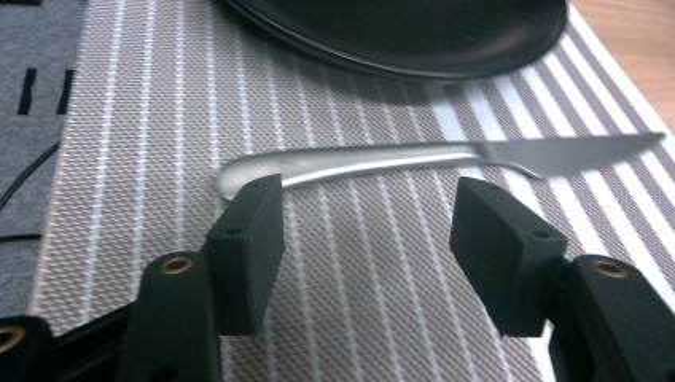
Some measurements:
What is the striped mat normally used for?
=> Protecting the table under dishes and cutlery
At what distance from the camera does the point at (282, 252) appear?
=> Relative to the camera, the point at (282, 252) sits at a depth of 4.6 inches.
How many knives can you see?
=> There is one knife.
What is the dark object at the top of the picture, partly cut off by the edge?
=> It is a black dish, such as a plate or shallow bowl.
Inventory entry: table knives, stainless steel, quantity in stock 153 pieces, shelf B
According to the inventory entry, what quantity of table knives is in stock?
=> 153 pieces
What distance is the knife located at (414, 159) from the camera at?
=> Along the camera's viewing axis, the knife located at (414, 159) is 5.8 inches out.
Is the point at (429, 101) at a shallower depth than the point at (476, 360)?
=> no
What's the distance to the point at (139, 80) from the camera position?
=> From the viewpoint of this photo, the point at (139, 80) is 5.6 inches away.
